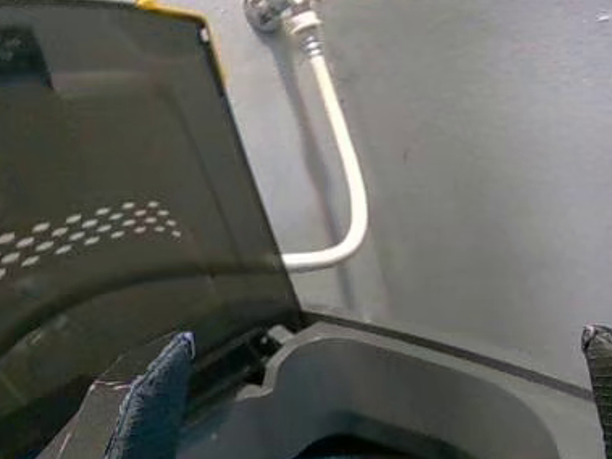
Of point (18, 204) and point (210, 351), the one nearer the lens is point (18, 204).
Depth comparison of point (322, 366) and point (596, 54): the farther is point (596, 54).
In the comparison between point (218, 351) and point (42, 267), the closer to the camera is point (42, 267).
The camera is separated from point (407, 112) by 817 mm.
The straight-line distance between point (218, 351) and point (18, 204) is 181 mm.
